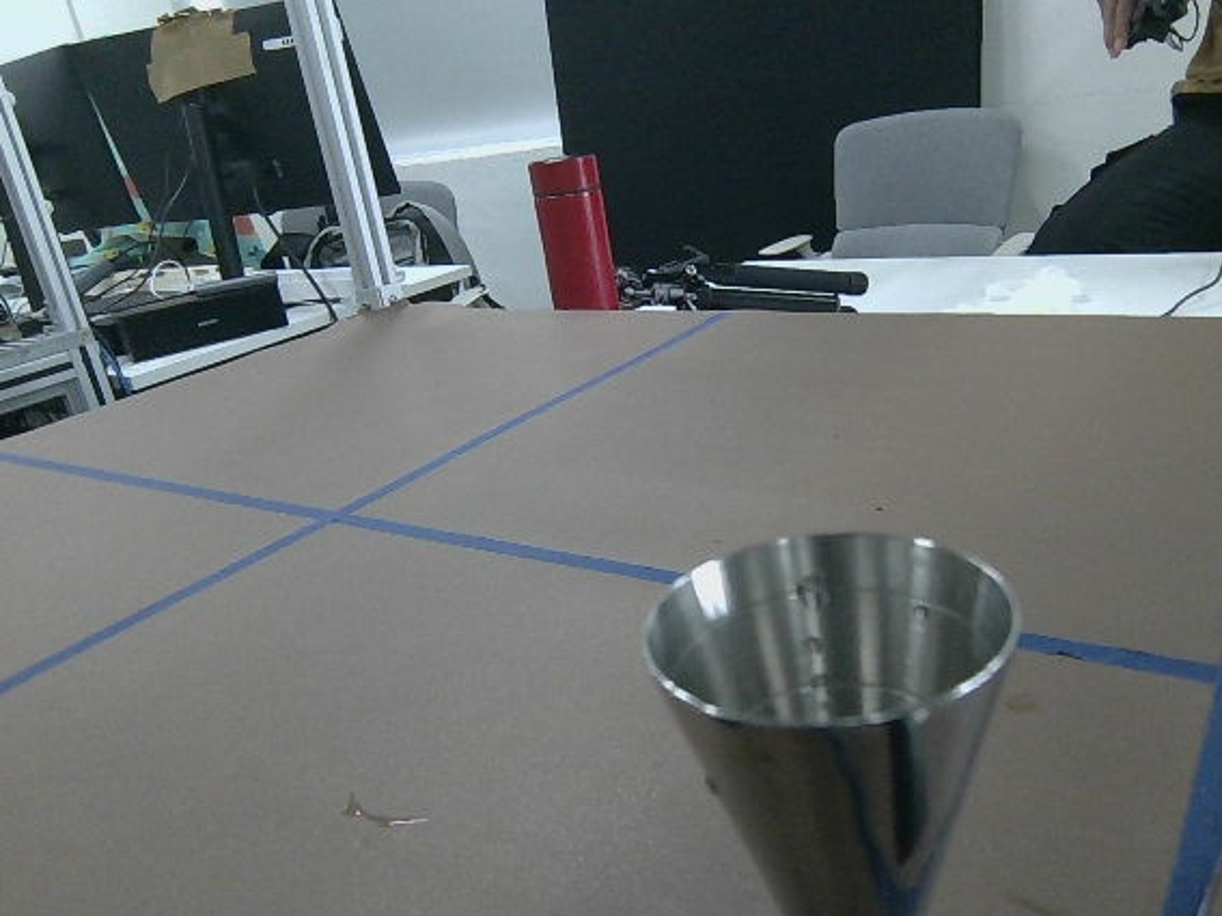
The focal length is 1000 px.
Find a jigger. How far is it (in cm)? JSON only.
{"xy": [826, 667], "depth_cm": 14.6}
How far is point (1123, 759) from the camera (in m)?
0.269
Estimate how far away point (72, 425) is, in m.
0.741
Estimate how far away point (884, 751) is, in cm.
11.2
